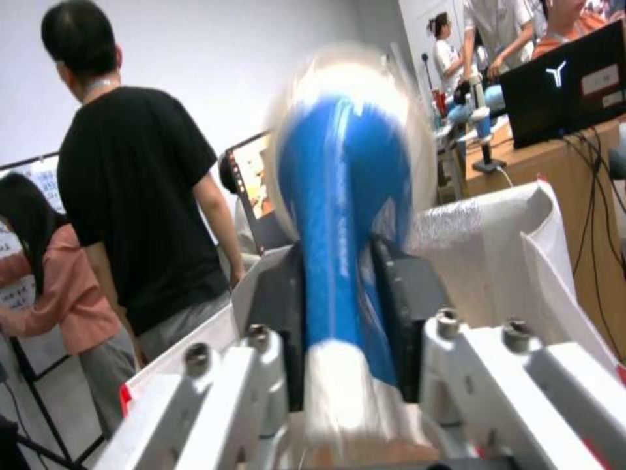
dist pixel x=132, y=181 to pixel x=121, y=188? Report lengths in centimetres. 3.3
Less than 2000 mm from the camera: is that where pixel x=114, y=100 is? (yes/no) Yes.
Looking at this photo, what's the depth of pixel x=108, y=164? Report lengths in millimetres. 940
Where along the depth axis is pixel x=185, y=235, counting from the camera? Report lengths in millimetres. 1024
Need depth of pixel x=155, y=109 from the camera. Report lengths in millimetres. 995
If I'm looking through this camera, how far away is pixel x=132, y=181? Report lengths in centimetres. 95.4
